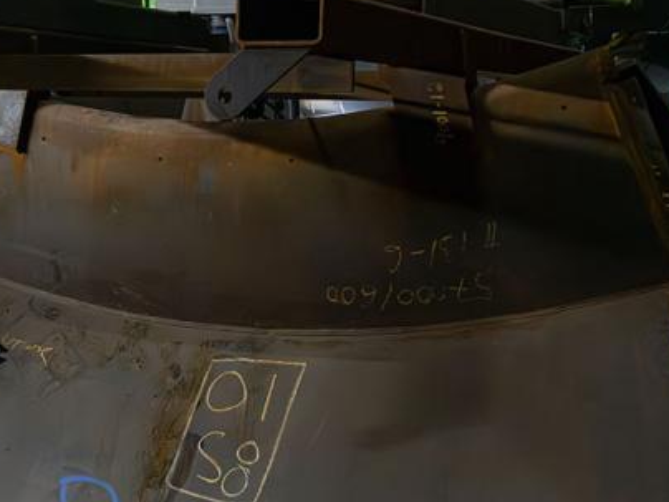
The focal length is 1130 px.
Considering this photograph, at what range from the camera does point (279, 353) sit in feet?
9.23

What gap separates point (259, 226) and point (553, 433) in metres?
0.89

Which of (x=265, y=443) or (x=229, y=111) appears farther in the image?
(x=265, y=443)

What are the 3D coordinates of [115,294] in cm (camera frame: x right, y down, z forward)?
(-59, 12, 301)

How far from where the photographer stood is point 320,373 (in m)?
2.74

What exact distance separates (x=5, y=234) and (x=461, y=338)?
134 centimetres

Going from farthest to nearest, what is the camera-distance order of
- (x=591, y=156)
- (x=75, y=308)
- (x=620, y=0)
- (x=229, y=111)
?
(x=620, y=0)
(x=75, y=308)
(x=591, y=156)
(x=229, y=111)

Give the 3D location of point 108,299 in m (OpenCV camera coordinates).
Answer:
(-0.61, 0.13, 3.03)

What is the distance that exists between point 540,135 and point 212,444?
3.47 feet

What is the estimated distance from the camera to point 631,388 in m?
2.46

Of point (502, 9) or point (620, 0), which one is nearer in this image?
point (502, 9)

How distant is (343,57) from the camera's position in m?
2.19

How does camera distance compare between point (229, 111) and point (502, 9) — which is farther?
point (502, 9)

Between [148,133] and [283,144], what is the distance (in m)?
0.38

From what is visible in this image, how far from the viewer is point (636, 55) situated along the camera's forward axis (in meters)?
4.99

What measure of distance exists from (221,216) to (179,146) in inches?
8.5

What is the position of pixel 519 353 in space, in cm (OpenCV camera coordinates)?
(42, 24, 260)

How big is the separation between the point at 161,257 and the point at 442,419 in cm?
87

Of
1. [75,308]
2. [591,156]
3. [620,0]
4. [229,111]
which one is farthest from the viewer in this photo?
[620,0]

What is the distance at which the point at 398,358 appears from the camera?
2.70 meters

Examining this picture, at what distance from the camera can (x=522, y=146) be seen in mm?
2637

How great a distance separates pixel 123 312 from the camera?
9.87 ft

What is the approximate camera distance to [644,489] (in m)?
2.32
